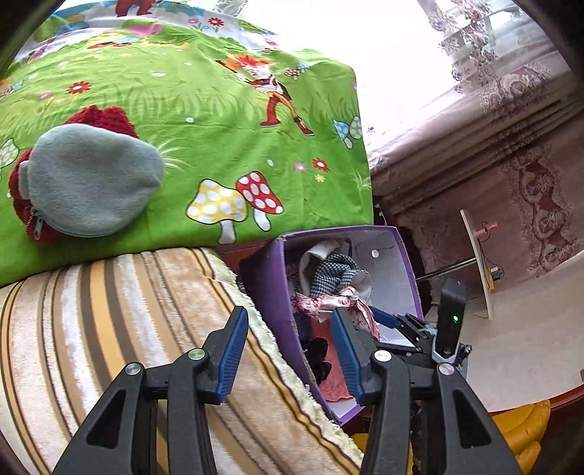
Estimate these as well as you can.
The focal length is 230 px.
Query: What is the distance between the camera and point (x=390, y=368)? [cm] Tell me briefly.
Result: The depth of point (x=390, y=368) is 6.7 centimeters.
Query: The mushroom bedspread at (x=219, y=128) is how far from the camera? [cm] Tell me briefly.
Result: The estimated depth of the mushroom bedspread at (x=219, y=128) from the camera is 24.5 centimeters.
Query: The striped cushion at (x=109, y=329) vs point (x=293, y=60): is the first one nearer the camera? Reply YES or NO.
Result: YES.
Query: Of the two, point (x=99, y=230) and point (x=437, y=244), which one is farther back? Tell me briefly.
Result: From the camera's viewpoint, the farther of point (x=99, y=230) and point (x=437, y=244) is point (x=437, y=244).
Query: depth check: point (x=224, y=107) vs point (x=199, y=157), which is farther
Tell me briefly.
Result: Comparing point (x=224, y=107) with point (x=199, y=157), the object at greater depth is point (x=224, y=107).
